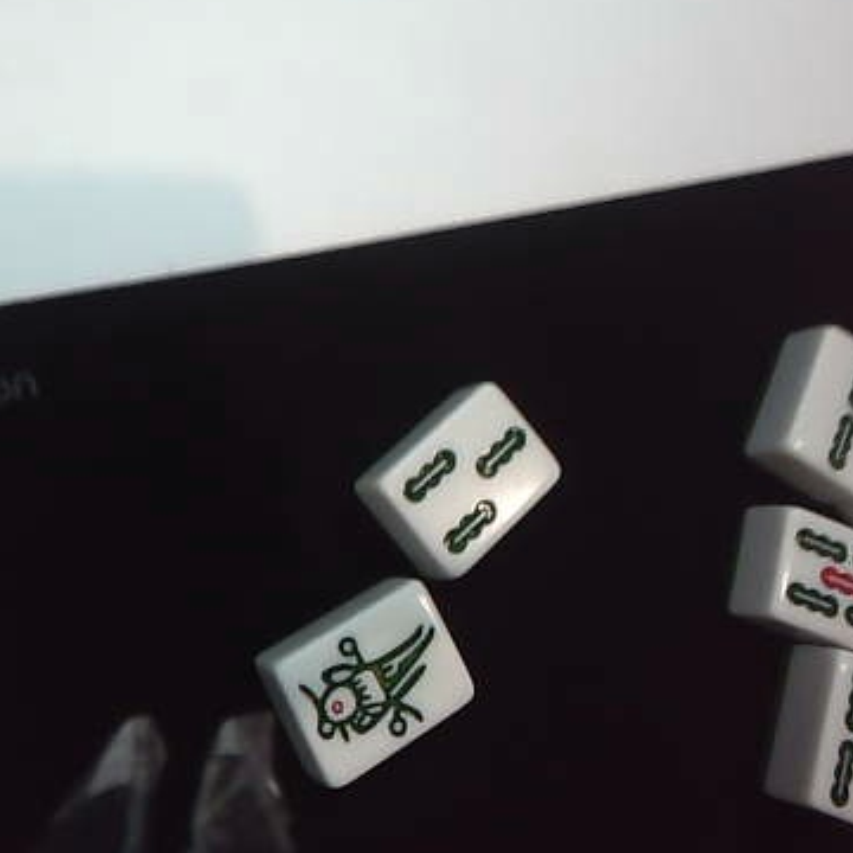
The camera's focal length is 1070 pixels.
> Judging by the image, how wide do you think the bird tile near 363,683 is?
a) 1.0 inches
b) 1.8 inches
b)
> Depth of the bird tile near 363,683 from the viewer?
a) 15.5 inches
b) 10.1 inches
b)
